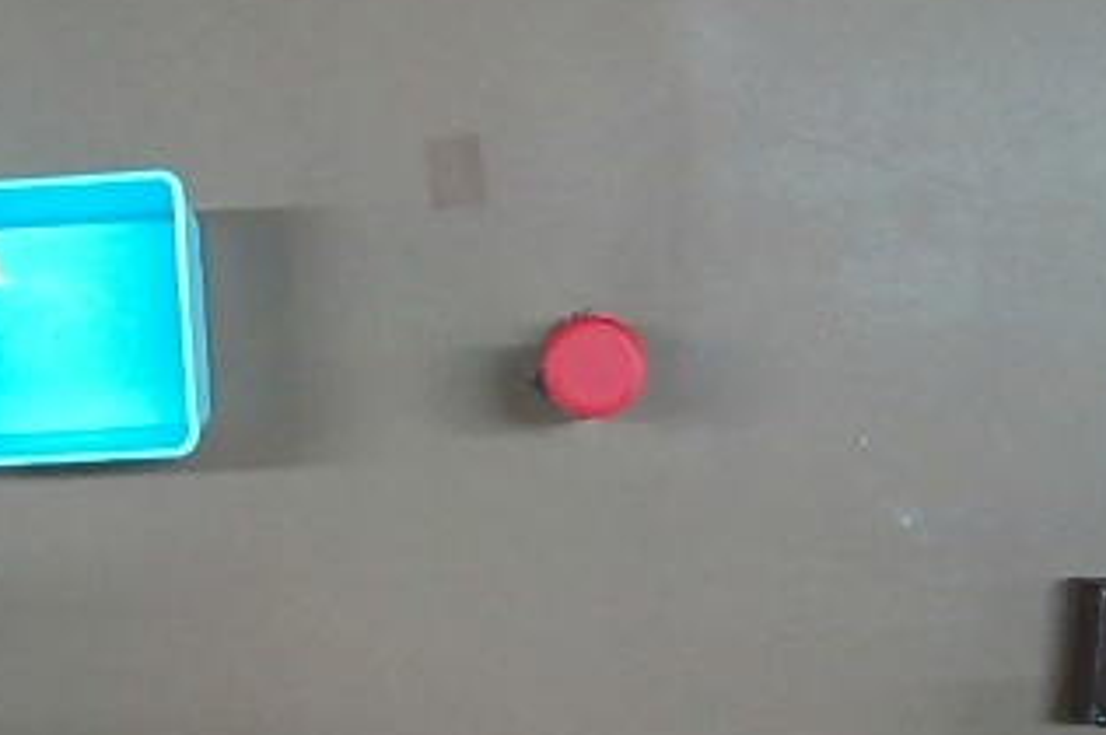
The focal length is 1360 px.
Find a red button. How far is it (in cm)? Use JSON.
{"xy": [589, 355], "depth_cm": 51.2}
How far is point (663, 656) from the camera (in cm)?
59.4
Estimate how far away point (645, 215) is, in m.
0.583
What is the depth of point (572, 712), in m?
0.595
